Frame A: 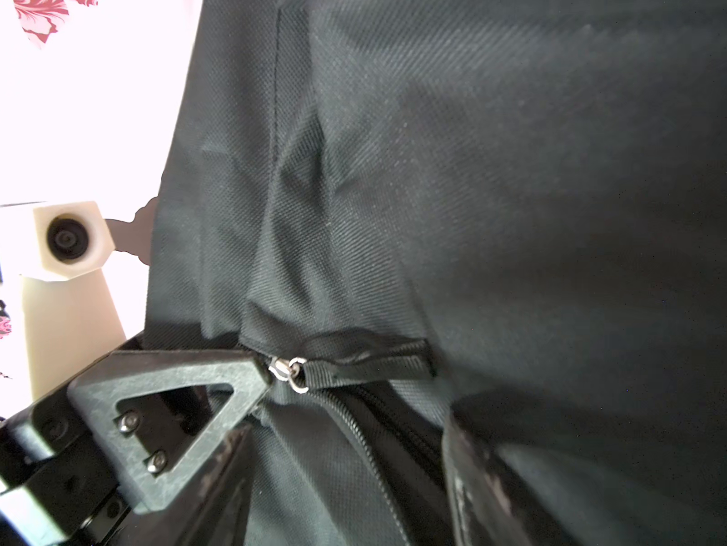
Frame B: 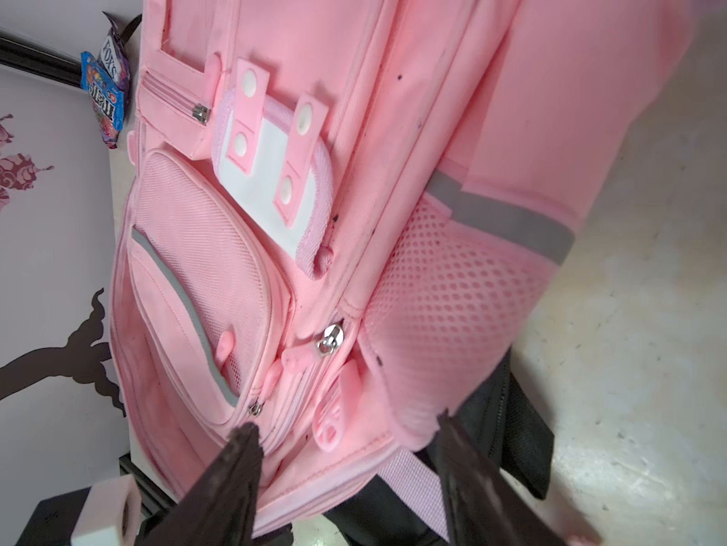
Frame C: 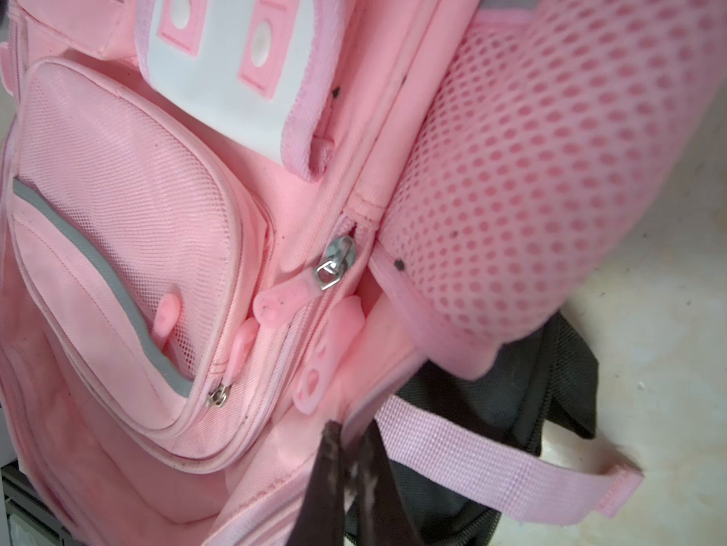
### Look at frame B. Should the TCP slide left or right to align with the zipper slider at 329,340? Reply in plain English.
The answer is left.

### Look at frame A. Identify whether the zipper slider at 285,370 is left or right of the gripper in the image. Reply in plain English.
Pretty sure it's left.

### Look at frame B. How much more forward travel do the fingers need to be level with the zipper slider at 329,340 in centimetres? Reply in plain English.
The zipper slider at 329,340 is 5.7 centimeters ahead.

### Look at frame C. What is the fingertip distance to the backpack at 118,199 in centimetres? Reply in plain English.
It measures 16.2 centimeters.

